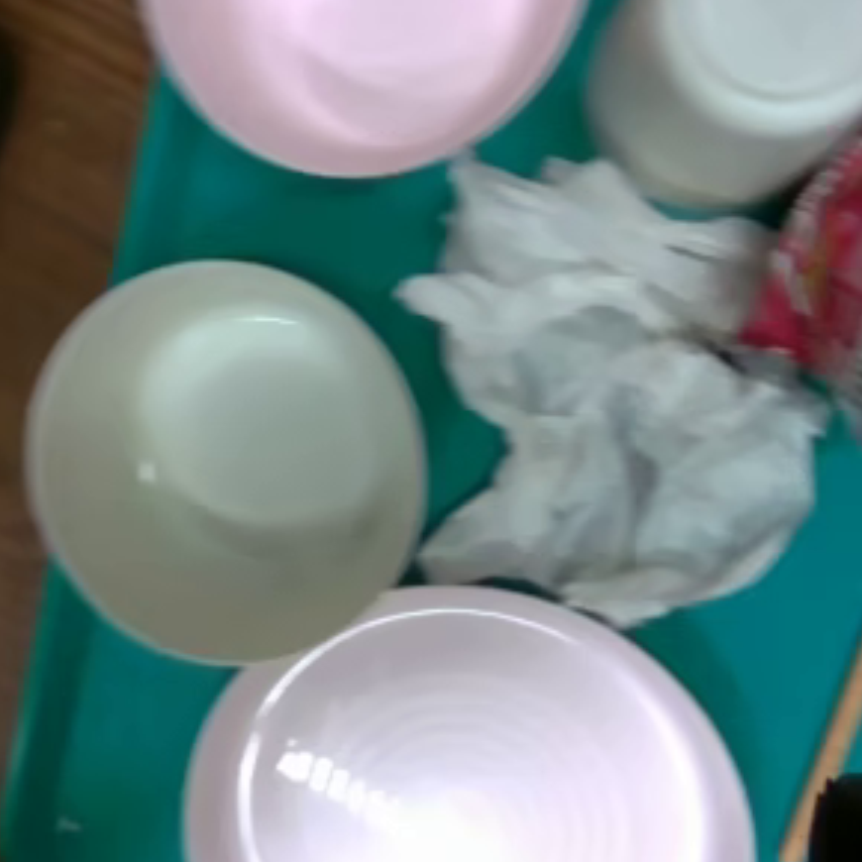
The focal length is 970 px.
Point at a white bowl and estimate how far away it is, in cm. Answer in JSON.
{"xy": [221, 414], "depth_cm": 31.7}
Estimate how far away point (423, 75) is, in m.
0.289
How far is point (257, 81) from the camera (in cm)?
28.4
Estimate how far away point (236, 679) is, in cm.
34.2
